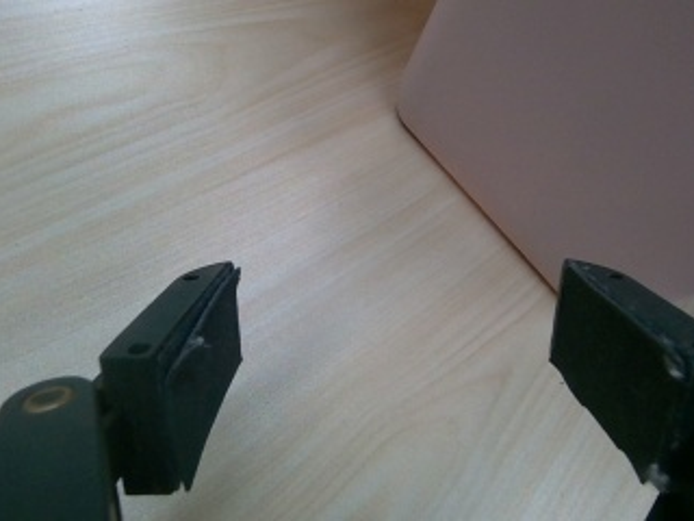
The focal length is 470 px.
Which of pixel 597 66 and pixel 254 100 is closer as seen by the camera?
pixel 597 66

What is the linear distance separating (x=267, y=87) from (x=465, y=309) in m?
0.13

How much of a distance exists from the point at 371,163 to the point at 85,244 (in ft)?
0.39

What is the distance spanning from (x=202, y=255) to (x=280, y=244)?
29 mm

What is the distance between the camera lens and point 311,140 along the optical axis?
20.6 centimetres

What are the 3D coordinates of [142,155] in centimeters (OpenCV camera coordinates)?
(-7.7, -3.9, 17.6)

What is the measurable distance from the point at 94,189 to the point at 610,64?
17.9 centimetres

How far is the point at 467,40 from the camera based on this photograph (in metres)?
0.18

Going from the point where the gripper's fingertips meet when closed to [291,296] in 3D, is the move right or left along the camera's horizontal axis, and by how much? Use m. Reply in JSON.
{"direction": "left", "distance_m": 0.031}

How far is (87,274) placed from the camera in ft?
0.50

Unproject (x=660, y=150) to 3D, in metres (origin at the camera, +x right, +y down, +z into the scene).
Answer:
(0.103, -0.036, 0.152)

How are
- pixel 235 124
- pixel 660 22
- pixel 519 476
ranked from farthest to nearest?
pixel 235 124, pixel 519 476, pixel 660 22

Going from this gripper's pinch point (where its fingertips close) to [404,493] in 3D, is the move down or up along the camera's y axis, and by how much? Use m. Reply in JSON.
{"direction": "down", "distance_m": 0.069}

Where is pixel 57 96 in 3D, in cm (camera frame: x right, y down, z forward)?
(-10.8, -6.1, 17.6)

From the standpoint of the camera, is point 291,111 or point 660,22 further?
point 291,111

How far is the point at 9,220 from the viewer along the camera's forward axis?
0.496 ft

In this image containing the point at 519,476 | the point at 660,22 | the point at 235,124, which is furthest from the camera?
the point at 235,124

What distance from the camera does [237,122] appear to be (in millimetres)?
197

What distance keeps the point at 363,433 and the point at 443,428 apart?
3.1 cm

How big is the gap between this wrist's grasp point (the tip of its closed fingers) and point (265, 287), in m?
0.07

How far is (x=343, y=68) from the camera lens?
0.763 feet

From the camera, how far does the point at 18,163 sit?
16.0 cm

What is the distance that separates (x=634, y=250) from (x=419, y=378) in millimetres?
93

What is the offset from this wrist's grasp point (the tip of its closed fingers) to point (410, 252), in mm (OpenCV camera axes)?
(16, -11, 83)

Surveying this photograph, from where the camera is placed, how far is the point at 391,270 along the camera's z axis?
0.19 meters

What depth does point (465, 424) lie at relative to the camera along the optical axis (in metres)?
0.17
